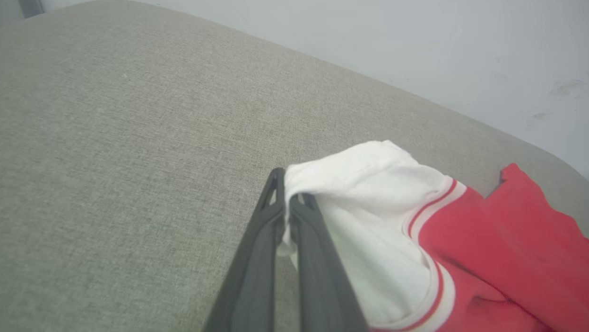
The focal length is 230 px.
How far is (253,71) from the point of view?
0.973 feet

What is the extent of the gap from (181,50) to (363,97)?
25.6cm

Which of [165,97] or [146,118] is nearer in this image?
[146,118]

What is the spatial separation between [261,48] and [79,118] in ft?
0.876

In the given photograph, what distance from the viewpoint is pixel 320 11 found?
0.529 m

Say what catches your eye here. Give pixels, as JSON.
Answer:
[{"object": "white sleeve", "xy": [352, 184]}]

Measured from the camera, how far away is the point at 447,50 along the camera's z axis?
561 millimetres

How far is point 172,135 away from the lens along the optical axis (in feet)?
0.629

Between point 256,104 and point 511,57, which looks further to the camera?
point 511,57

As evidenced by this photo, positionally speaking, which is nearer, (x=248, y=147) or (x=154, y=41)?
(x=248, y=147)

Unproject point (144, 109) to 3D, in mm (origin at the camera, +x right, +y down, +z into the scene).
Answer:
(-133, -50, 201)

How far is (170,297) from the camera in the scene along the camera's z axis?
13.2 centimetres

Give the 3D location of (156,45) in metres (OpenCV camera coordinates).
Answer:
(-0.171, -0.150, 0.277)

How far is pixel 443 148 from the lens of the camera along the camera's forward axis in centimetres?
31.0

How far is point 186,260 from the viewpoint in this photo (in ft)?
0.471

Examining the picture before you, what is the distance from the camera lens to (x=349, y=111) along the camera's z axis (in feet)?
0.976

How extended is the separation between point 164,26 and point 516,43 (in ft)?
2.544

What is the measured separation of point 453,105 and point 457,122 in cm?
33.1
